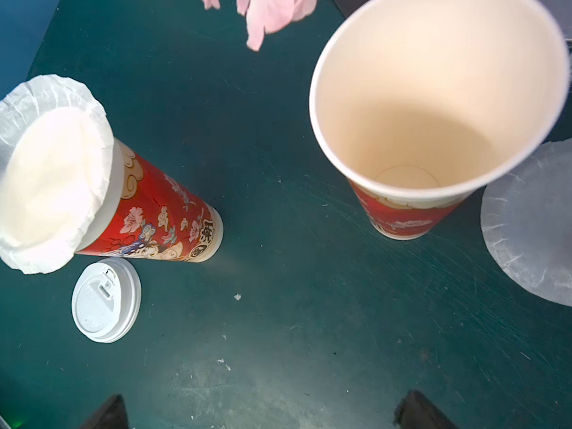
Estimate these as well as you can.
- Would moving the gripper left in the camera's view bring it closer to the lid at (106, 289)? Format: JSON
- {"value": "yes"}
- Counting items across the picture from one side, which side, right or left, should you count from for the cup to be counted after the lid? Format: JSON
- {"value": "left"}
- In the camera image, if the gripper moves a little to the left, is it moving away from or toward the cup? Format: JSON
- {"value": "away from"}
- If the robot collected items in top-down order as shown in the photo, which of the cup or the lid would be collected later? Format: JSON
- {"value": "the lid"}
- In a Cartesian frame with y pointing up over the image, would subtracting the y of the cup from the y of the lid give a negative or positive number? Format: JSON
- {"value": "negative"}
